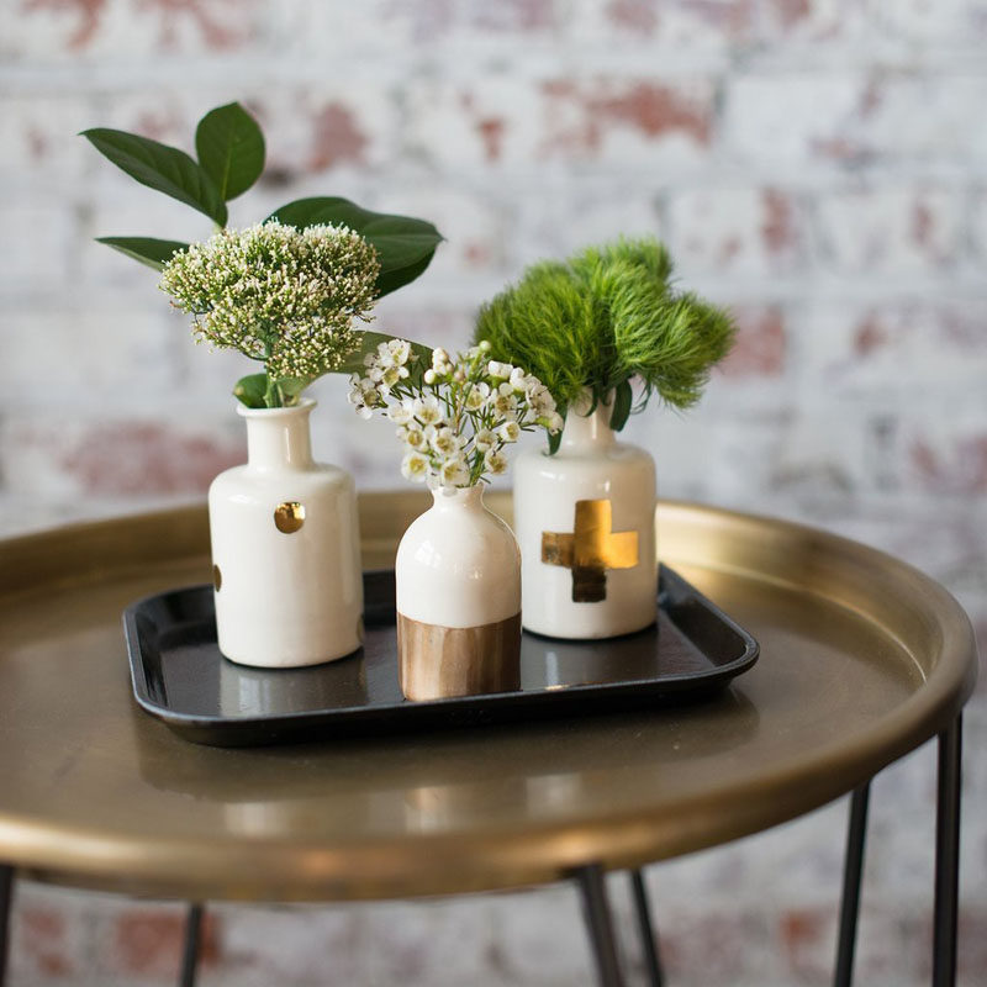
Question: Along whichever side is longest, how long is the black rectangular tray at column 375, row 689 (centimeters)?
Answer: 24.4

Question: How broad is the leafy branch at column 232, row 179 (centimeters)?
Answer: 14.7

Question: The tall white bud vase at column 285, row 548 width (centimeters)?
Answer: 5.8

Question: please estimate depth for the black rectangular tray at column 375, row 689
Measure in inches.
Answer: 29.5

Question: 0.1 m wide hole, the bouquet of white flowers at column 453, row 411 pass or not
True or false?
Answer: true

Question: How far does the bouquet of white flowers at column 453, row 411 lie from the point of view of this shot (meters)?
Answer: 0.720

